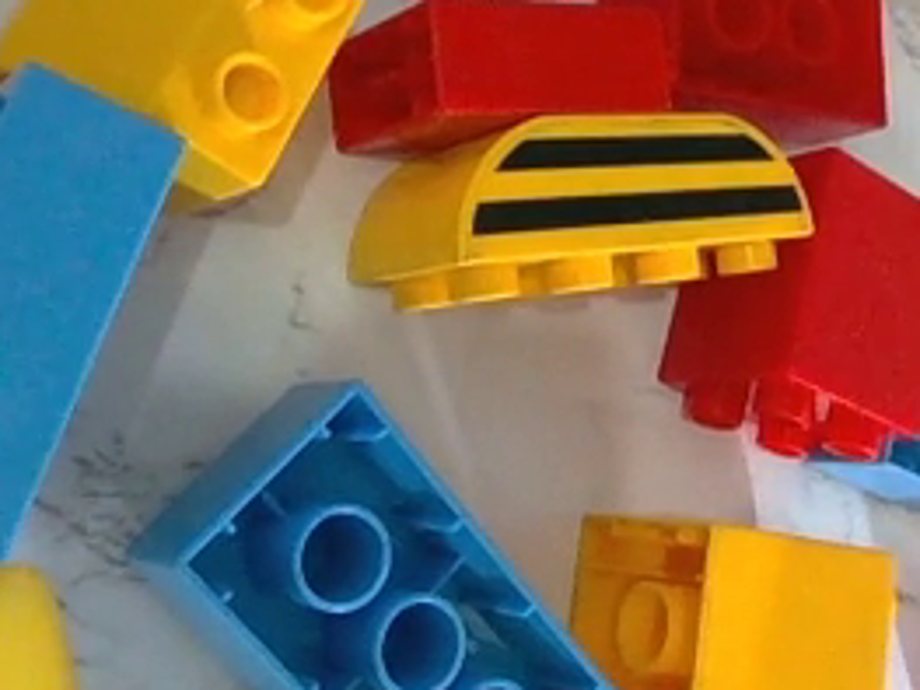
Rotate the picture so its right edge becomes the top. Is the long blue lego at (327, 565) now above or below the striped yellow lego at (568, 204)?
below
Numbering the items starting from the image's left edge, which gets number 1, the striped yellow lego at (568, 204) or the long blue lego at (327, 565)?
the long blue lego
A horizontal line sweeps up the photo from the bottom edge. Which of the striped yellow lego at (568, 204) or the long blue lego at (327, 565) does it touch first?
the long blue lego
